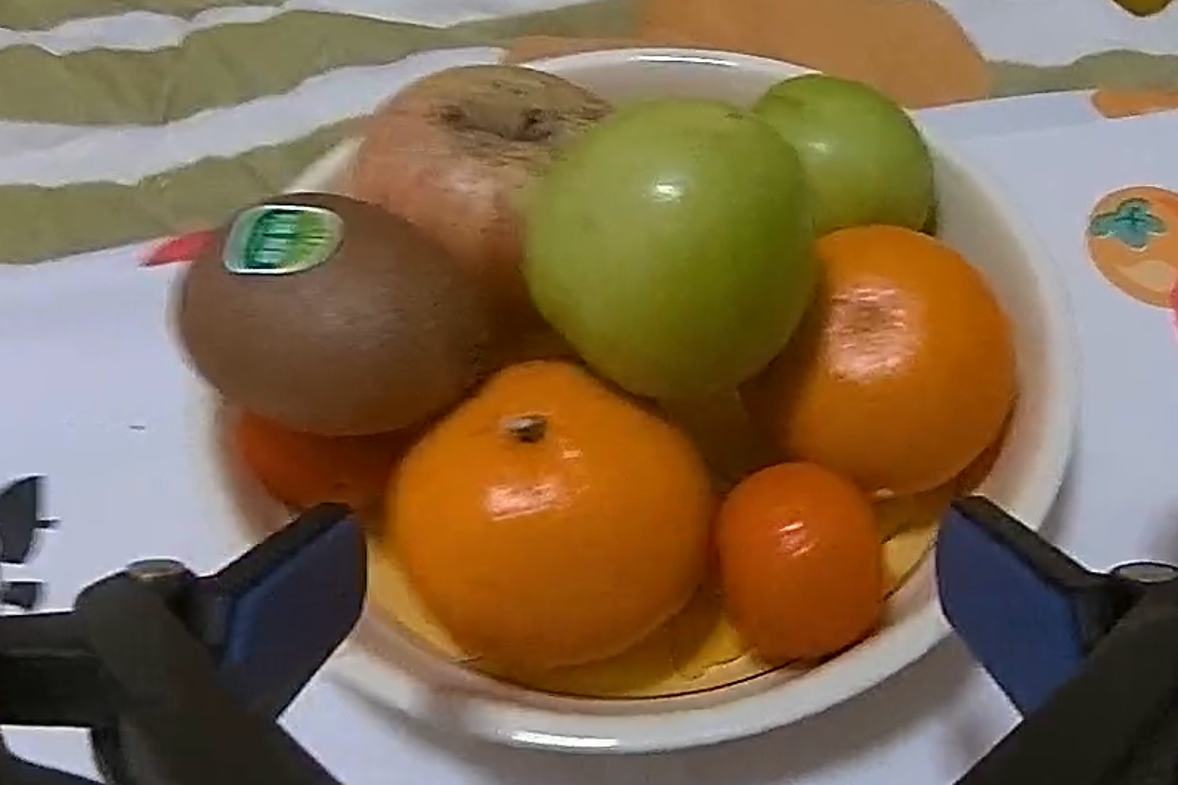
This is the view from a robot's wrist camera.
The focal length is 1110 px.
Q: For someone opposite the camera, to bring the kiwi closer to the mandarin near [547, 513], should I say move it to your left or right?
A. left
B. right
A: A
Q: With pixel rows counted downward from the top edge, which has the smaller row number, the kiwi or the mandarin near [547, 513]?
A. the kiwi
B. the mandarin
A: A
Q: To get the kiwi sliding away from the mandarin near [547, 513], which side of it do I hit, left or right, camera view?
A. right
B. left
A: A
